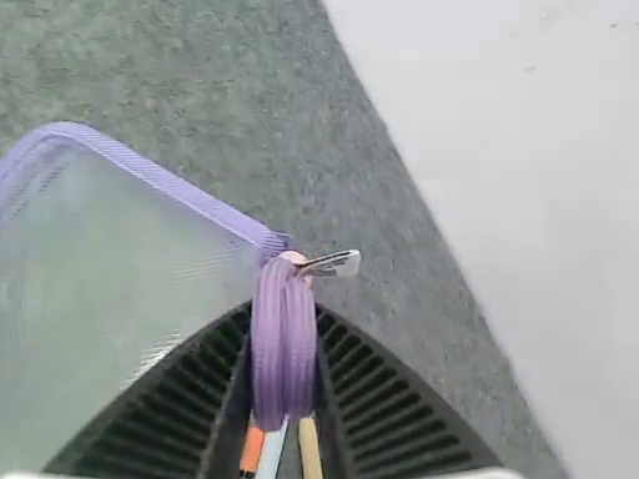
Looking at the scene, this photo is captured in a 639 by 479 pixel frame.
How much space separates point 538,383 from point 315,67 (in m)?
0.292

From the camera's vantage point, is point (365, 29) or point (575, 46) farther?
point (365, 29)

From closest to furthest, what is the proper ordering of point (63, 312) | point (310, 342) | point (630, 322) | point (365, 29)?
point (310, 342) < point (63, 312) < point (630, 322) < point (365, 29)

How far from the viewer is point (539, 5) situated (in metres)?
0.324

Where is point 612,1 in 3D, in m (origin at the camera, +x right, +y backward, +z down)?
(0.158, -0.298, -0.129)

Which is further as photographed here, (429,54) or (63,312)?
(429,54)

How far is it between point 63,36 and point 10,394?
198 millimetres

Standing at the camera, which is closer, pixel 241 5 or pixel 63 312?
pixel 63 312

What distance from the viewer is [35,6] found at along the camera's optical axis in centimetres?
32.2

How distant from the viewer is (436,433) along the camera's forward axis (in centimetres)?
9.0

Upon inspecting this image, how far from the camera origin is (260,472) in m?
0.320

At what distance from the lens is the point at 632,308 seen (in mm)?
356

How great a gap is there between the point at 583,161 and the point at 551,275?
0.279 ft

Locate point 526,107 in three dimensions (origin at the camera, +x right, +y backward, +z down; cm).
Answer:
(13.1, -35.3, -8.4)

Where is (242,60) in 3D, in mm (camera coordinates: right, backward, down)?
(-53, -387, -124)

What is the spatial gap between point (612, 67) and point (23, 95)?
1.066 ft

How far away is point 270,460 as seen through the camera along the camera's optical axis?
32.5 centimetres

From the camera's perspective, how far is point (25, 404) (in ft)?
0.895

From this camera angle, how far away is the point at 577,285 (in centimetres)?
37.6

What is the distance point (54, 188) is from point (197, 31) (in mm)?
145

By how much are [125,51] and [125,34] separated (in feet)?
0.040

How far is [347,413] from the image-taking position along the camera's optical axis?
0.096m

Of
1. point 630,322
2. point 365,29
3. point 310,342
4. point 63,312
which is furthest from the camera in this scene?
point 365,29
